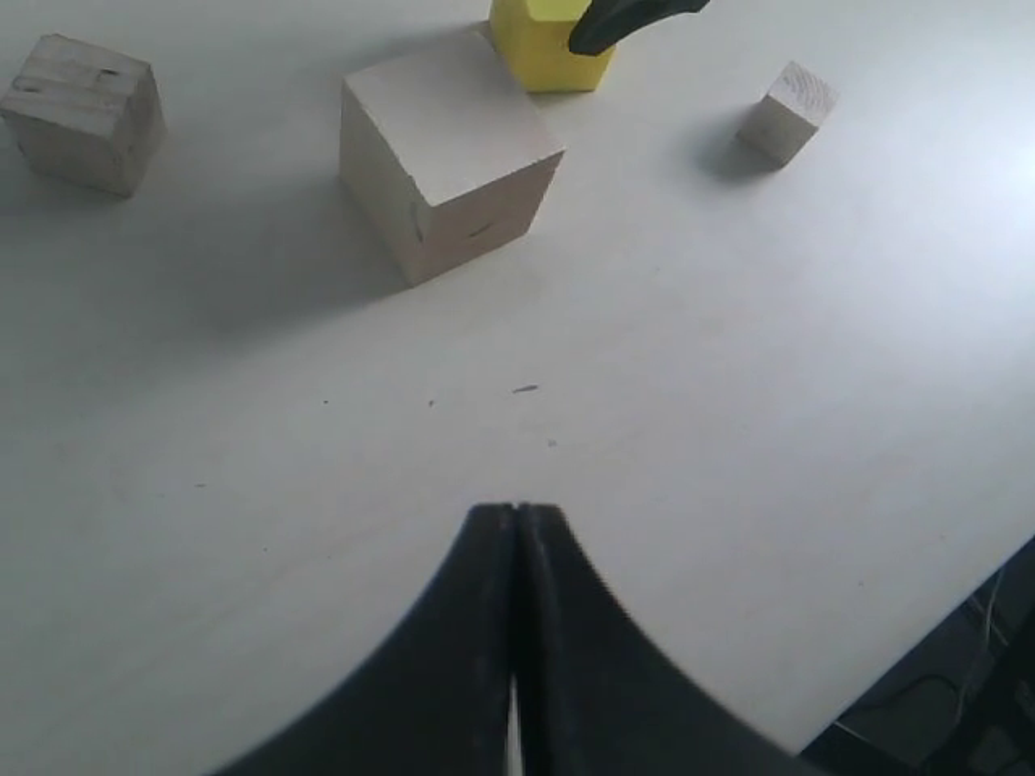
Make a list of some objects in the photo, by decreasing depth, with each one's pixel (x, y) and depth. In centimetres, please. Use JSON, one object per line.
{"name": "wooden block", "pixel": [794, 109], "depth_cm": 48.8}
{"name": "wooden block", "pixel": [532, 36], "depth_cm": 45.2}
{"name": "wooden block", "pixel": [443, 151], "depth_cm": 37.2}
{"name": "wooden block", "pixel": [76, 112], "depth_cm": 37.1}

